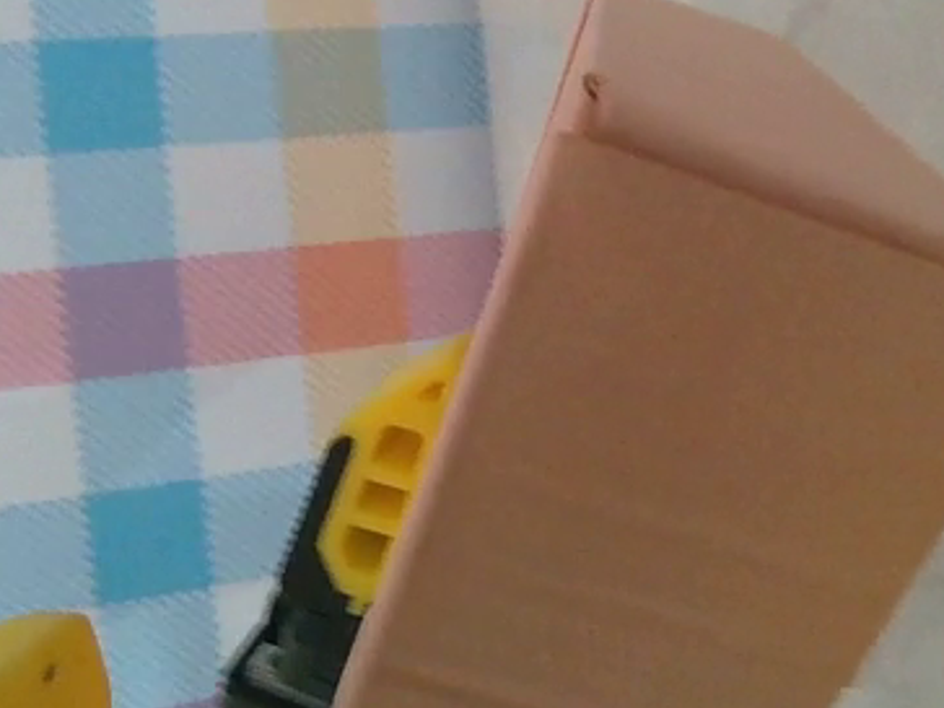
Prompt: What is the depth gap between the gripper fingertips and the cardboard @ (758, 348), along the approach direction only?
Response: 1.6 cm

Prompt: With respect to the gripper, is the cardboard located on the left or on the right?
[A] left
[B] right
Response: [B] right

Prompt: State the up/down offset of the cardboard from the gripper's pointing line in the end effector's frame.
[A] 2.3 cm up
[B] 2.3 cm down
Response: [A] 2.3 cm up

